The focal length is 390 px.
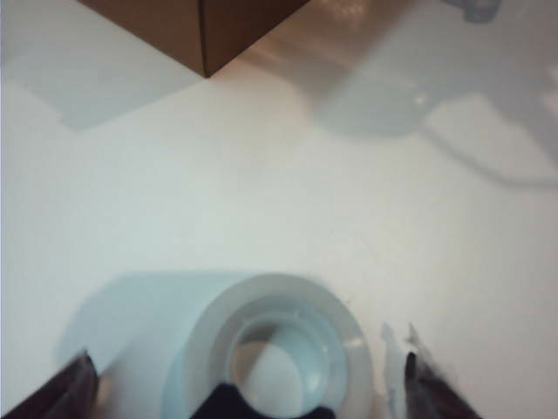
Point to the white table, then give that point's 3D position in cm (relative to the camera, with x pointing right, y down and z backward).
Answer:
(288, 201), at (0.1, -0.3, -14.6)

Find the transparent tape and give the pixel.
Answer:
(275, 345)

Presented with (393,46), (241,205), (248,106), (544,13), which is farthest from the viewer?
(544,13)

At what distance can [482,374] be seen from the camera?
0.12 m

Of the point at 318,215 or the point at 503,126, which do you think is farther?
the point at 503,126

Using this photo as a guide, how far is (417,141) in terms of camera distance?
0.17m

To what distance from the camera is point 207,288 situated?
0.12 m

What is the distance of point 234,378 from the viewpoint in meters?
0.11

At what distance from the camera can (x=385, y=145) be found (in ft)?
0.55

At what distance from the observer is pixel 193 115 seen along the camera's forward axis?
16.4 centimetres

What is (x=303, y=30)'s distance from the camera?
202 mm

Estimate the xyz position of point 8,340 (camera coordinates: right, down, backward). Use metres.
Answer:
(-0.079, 0.037, -0.112)

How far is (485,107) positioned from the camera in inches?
7.27

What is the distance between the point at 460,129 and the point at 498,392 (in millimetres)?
108

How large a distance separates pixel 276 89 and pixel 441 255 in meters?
0.10

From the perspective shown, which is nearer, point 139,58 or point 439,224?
point 439,224

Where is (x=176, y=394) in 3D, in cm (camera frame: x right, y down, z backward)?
(-3.0, 5.0, -10.9)

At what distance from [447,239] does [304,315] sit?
6.3cm

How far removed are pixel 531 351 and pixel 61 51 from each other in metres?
0.22
